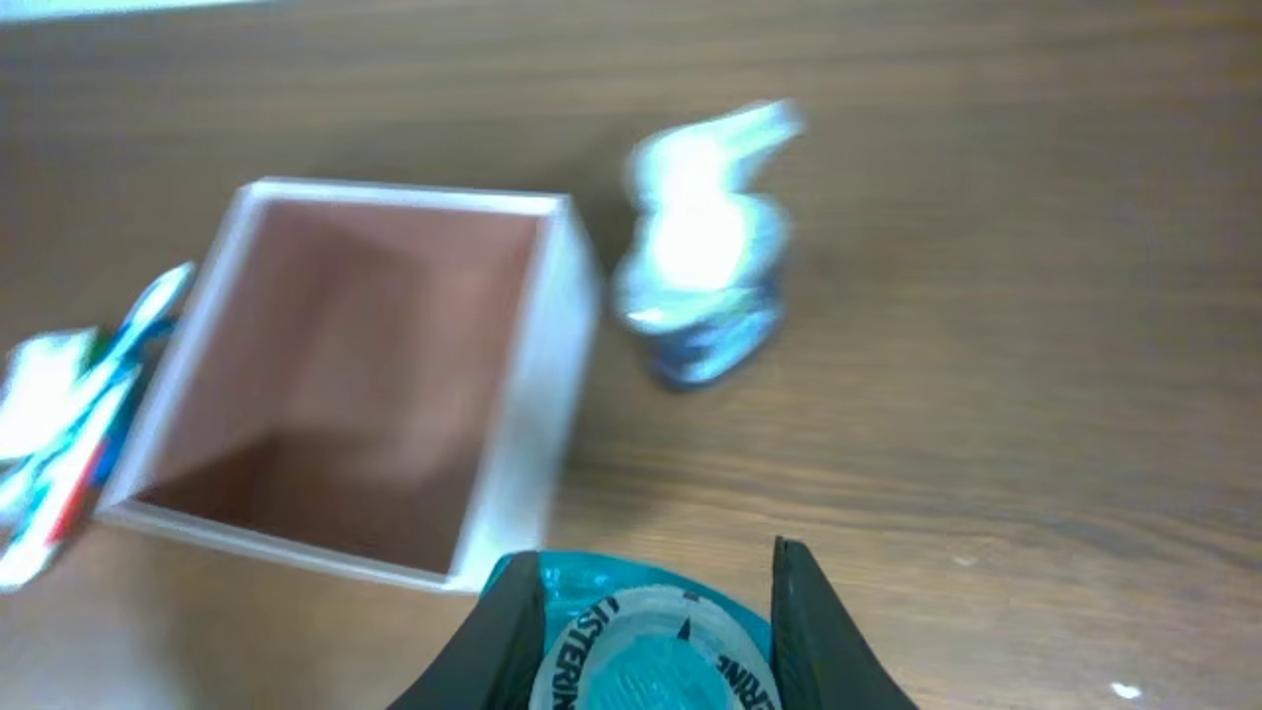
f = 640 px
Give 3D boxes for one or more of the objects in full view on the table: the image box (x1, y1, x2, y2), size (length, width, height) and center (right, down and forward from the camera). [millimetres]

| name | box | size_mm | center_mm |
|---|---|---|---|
| clear plastic bottle | [615, 101, 803, 389] | [196, 112, 167] | [44, -97, 326] |
| white open box | [99, 179, 601, 592] | [206, 200, 92] | [-136, 16, 358] |

